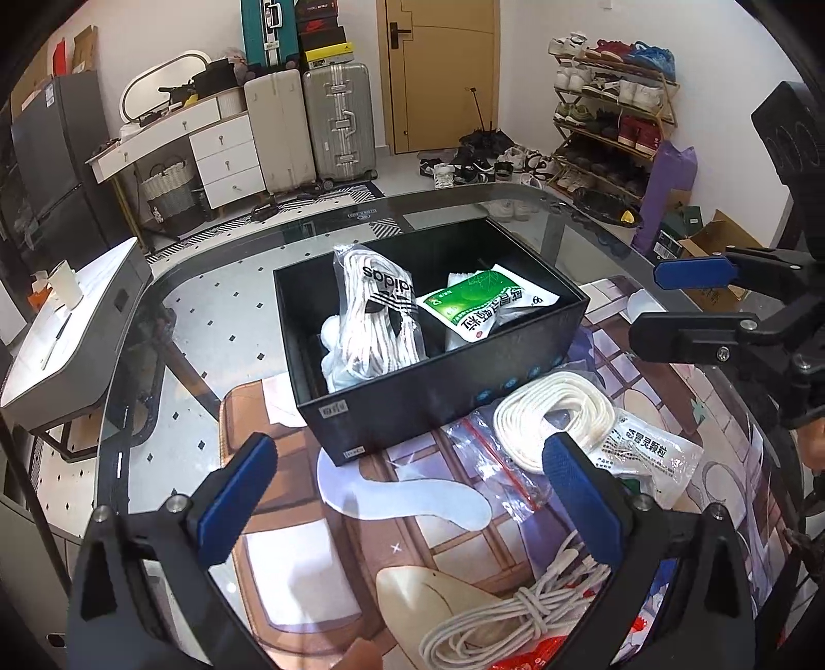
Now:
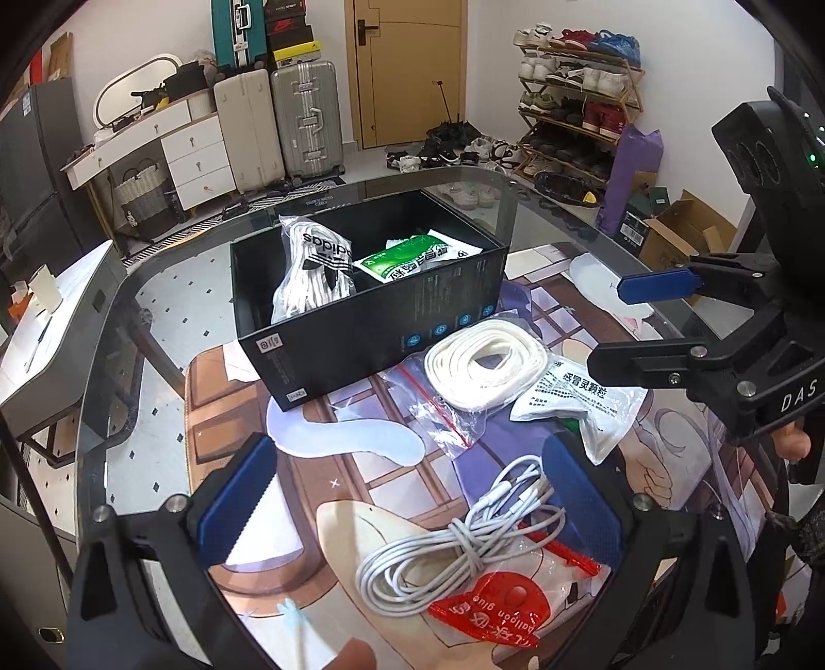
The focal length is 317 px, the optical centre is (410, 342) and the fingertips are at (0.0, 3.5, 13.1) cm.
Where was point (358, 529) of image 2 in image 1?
[422, 595]
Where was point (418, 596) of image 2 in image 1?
[480, 659]
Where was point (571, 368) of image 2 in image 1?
[634, 424]
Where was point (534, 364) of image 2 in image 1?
[603, 422]
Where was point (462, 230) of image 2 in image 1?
[533, 269]
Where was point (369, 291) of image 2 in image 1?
[449, 350]
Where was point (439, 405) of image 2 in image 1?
[507, 466]
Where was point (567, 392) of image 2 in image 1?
[631, 453]
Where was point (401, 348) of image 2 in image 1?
[470, 403]
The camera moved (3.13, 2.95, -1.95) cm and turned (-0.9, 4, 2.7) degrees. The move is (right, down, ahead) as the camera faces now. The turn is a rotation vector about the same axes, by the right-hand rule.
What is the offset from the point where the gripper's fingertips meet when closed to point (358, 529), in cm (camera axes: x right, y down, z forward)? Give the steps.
Same point in image 1: (422, 595)
Lens distortion: too large to triangulate
Depth by eye ≈ 15.2 cm
Right of the camera ≈ -2.9 cm
Down from the camera ≈ 10.3 cm
Offset = (right, down, depth) − fingertips = (-2.9, 10.3, 15.2) − (0.0, 3.5, 13.1) = (-2.9, 6.8, 2.1) cm
Is that point where the fingertips would close? no
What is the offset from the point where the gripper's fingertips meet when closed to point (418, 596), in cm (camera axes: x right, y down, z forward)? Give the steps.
Same point in image 1: (480, 659)
Lens distortion: too large to triangulate
Depth by eye ≈ 12.5 cm
Right of the camera ≈ 0.4 cm
Down from the camera ≈ 13.1 cm
Offset = (right, down, depth) − fingertips = (0.4, 13.1, 12.5) − (0.0, 3.5, 13.1) = (0.4, 9.6, -0.6) cm
Is that point where the fingertips would close? no
